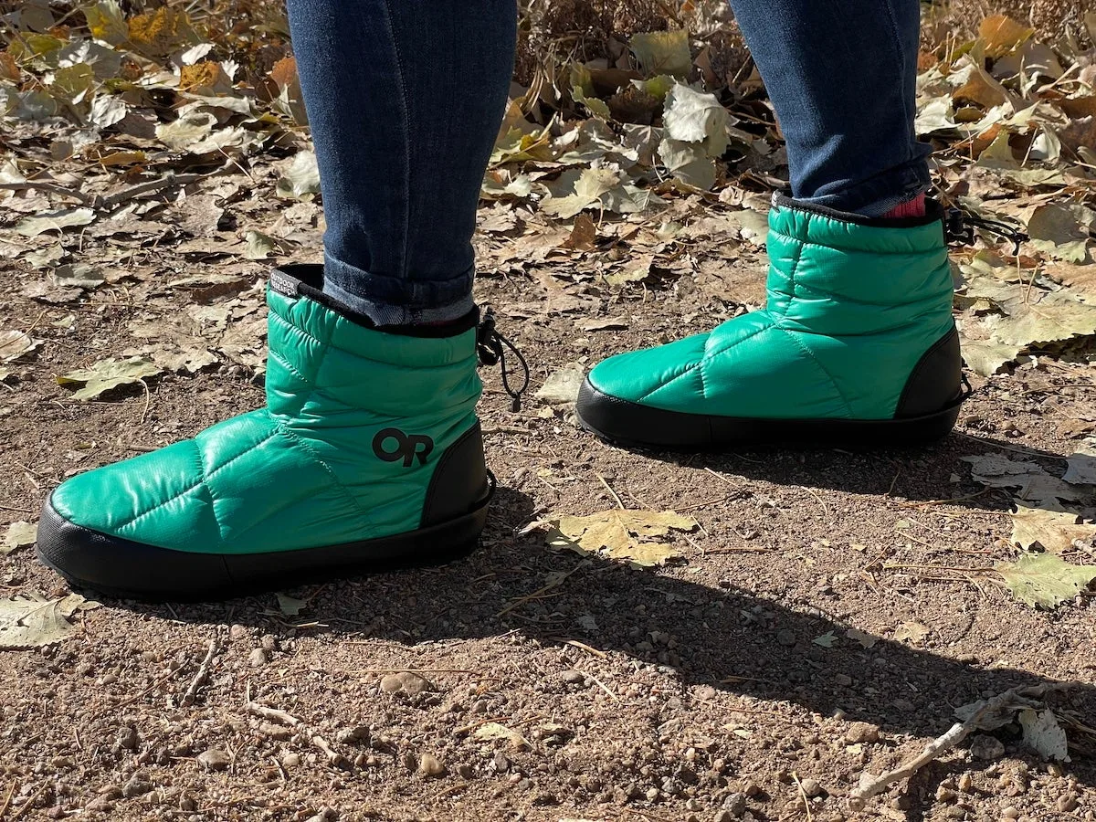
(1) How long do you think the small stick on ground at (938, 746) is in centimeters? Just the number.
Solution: 13.4
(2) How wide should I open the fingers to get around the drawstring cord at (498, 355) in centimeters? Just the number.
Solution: 2.4
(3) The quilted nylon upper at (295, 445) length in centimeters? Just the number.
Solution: 27.3
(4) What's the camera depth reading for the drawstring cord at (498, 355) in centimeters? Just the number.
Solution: 122.7
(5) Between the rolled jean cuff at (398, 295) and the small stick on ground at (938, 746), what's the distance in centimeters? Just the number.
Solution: 42.0
